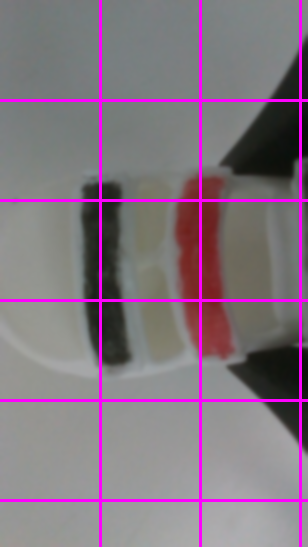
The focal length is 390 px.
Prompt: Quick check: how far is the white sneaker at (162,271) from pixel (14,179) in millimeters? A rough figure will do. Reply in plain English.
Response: I get 103 mm.

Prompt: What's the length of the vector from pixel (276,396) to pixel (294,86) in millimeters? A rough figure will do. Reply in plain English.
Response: 65 mm

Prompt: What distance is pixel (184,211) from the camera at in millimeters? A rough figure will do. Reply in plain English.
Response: Looks like 93 mm.

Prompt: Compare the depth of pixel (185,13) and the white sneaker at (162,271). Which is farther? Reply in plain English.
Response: Pixel (185,13) is farther.

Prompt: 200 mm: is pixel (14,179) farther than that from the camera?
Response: Nope

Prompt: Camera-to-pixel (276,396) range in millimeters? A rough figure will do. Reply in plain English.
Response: Somewhere near 87 mm.

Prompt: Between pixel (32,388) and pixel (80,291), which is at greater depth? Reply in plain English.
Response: I'd go with pixel (32,388).

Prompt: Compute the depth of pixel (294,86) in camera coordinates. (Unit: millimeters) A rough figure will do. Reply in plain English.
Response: I'd say 76 mm.

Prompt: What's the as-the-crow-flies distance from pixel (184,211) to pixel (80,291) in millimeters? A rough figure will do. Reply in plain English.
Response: Just about 31 mm.

